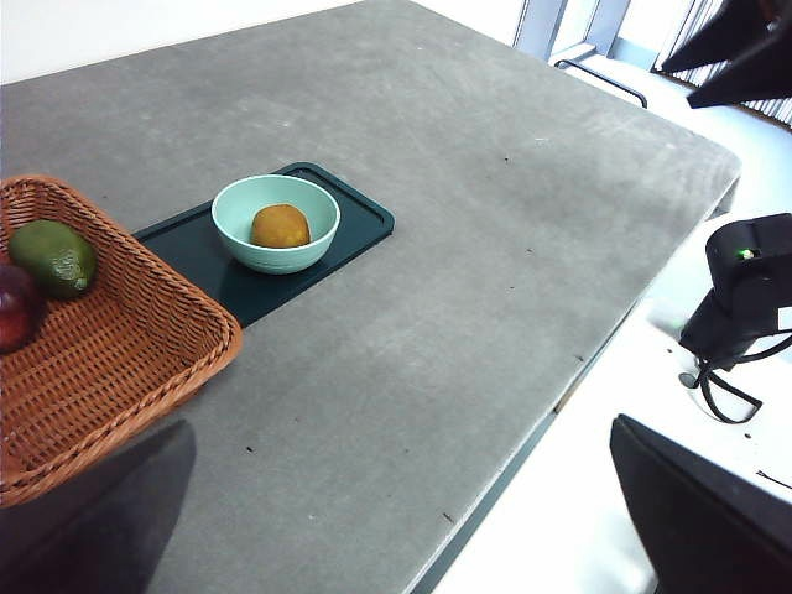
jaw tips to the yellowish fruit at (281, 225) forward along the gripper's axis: 42.8 cm.
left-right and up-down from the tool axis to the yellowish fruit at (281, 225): Left: 12.1 cm / down: 5.4 cm.
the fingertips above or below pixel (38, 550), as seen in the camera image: Above.
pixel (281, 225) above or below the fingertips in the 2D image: Above.
